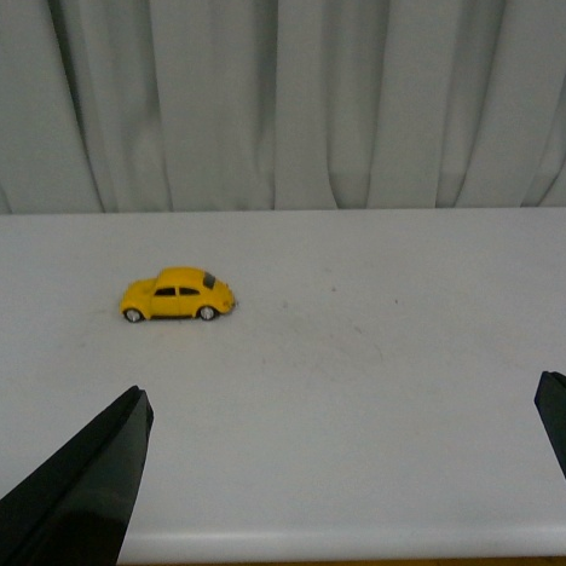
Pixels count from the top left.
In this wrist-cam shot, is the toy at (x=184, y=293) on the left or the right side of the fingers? left
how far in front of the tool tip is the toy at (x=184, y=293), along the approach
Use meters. 0.327
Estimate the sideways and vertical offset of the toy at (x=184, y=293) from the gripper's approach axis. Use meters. left: 0.106 and down: 0.177
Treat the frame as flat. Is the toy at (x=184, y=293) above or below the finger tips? above
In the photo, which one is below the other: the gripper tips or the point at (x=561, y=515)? the point at (x=561, y=515)
